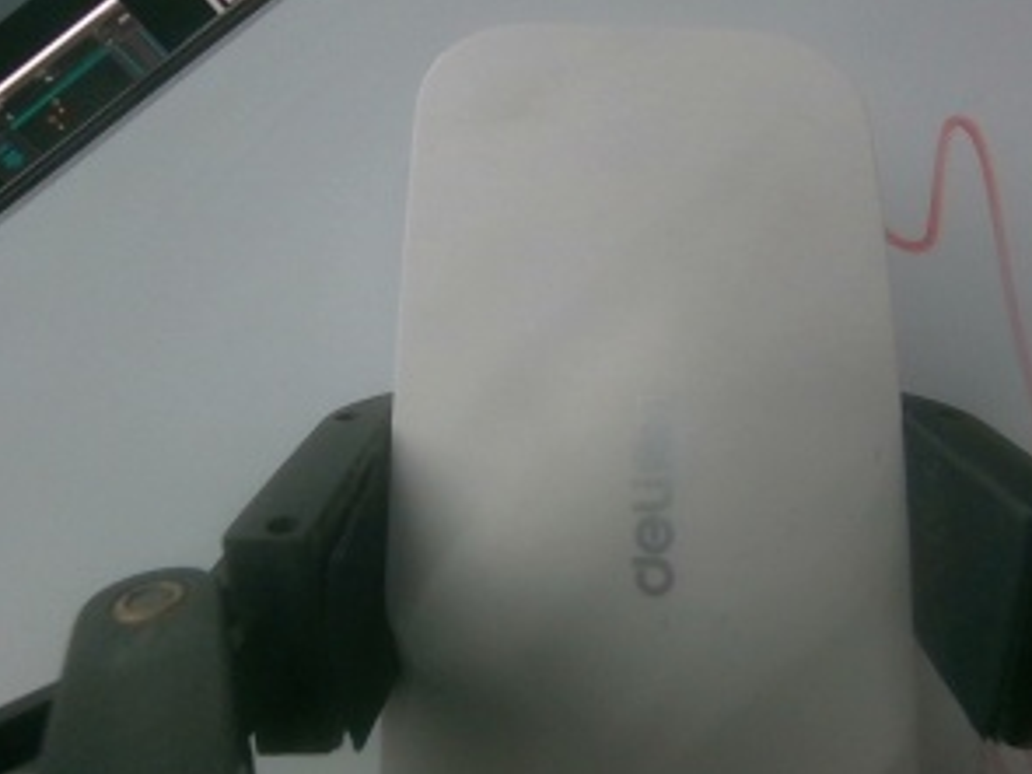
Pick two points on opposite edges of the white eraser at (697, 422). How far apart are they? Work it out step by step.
Actual size ≈ 5.9 cm
Edge pixels: (393, 422), (897, 422)
Size in pixels = 897 - 393 = 504 px
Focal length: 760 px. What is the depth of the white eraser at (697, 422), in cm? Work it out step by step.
Depth = focal length * actual size / size in pixels = 760 * 5.9 / 504 = 8.9 cm
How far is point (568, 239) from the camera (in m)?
0.092
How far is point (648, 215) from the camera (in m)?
0.093
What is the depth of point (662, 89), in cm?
9.7
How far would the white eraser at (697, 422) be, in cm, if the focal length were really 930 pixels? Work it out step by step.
Depth = focal length * actual size / size in pixels = 930 * 5.9 / 504 = 10.9 cm
